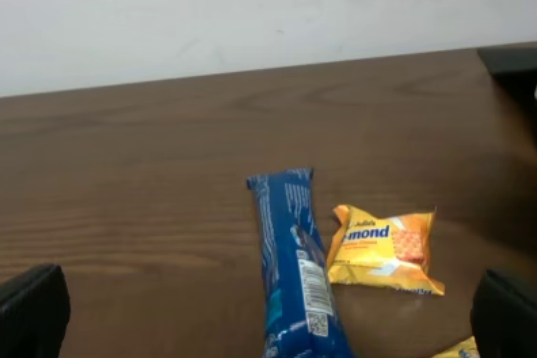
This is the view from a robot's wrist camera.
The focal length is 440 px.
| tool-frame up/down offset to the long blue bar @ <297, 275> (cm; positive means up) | -11 |
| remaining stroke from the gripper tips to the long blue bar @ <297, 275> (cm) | 12 |
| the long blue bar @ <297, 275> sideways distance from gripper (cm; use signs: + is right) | 2 |
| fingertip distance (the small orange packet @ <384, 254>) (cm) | 20 |
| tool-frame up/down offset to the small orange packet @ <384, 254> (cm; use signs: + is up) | -12 |
